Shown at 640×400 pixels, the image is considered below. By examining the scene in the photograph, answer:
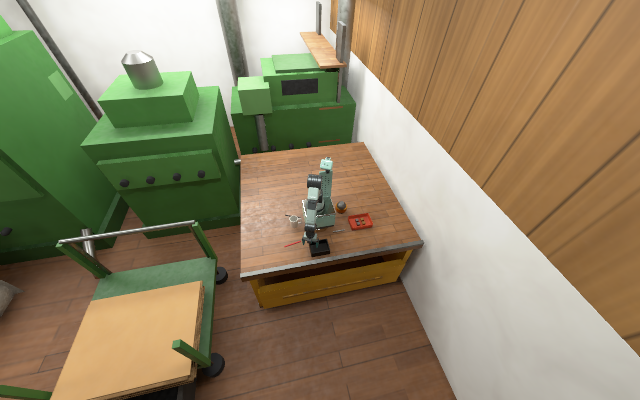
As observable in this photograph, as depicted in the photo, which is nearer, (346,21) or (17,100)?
(17,100)

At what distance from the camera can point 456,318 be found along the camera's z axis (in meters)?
1.929

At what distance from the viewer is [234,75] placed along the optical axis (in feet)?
13.163

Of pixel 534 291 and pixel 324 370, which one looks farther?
pixel 324 370

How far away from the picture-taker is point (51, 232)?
2691mm

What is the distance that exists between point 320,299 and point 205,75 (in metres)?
4.038

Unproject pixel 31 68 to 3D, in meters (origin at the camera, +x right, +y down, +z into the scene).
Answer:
(-2.750, -1.254, 2.351)

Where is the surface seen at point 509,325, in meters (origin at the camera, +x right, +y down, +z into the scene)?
(1.119, 0.741, 1.456)

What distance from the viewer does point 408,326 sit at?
246.1 cm

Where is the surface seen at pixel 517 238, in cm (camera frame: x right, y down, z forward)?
(106.3, 20.7, 132.7)

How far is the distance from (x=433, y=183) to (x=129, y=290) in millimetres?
2823

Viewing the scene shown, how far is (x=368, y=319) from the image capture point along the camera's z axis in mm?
2498

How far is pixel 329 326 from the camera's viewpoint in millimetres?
2445

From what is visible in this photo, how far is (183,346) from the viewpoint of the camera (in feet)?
4.993

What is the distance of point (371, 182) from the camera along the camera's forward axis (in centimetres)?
268.7

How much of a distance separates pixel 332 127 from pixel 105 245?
10.423 feet

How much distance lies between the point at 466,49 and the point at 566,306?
1455 millimetres

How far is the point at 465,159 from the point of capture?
160.6cm

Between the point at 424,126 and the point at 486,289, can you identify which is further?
the point at 424,126

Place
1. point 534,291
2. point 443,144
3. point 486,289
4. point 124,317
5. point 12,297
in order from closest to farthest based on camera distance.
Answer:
point 534,291
point 486,289
point 443,144
point 124,317
point 12,297

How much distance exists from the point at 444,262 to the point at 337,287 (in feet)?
3.266

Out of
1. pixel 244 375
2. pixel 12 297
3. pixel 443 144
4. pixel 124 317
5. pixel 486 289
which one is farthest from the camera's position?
pixel 12 297

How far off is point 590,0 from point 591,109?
1.283 feet
